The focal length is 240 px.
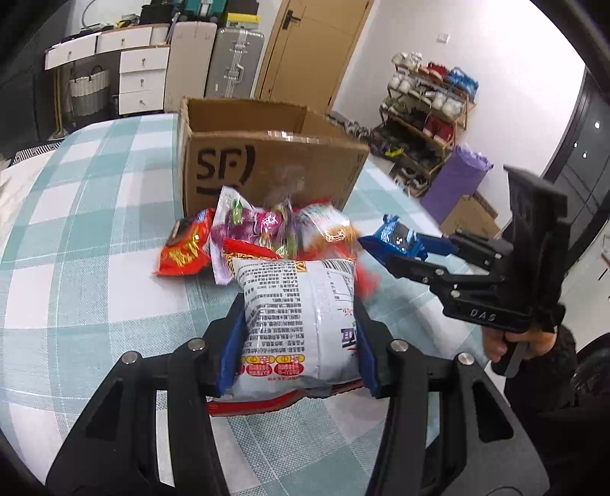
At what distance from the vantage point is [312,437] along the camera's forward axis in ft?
0.515

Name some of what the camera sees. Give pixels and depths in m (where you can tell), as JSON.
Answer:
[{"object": "red packet", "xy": [185, 249], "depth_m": 0.212}, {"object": "blue Oreo packet", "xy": [397, 238]}, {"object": "white snack bag", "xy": [301, 316], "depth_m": 0.094}, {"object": "shoe rack", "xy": [427, 110], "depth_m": 1.659}]

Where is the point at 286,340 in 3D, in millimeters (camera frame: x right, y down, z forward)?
(-5, 41, 88)

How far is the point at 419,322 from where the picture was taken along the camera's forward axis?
28.6cm

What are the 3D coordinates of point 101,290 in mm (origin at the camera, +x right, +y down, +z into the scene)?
(-214, 56, 184)

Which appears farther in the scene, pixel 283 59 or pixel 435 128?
pixel 283 59

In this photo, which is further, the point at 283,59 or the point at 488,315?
the point at 283,59

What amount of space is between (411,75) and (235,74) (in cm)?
160.6

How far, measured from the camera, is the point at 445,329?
28.8cm

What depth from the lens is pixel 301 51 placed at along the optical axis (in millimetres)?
2157

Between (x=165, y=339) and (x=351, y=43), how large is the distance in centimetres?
349.7

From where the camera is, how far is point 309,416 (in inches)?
6.75

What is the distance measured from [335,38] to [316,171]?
3.112 metres

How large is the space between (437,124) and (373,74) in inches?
55.10

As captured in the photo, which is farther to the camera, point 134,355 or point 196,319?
point 196,319

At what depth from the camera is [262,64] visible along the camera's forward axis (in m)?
2.123

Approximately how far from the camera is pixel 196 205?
0.250m

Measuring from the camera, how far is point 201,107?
0.319 meters
